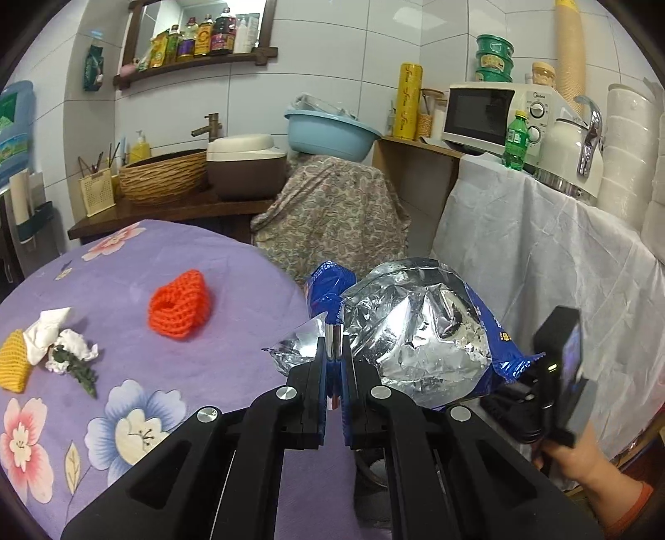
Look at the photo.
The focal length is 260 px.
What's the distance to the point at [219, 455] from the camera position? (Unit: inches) 2.2 inches
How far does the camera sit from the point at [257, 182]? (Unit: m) 0.642 metres
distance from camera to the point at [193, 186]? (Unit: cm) 69.4 centimetres
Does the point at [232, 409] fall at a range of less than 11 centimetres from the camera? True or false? False
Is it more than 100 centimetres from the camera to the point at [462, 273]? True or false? False
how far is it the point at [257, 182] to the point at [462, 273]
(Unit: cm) 58.9 centimetres
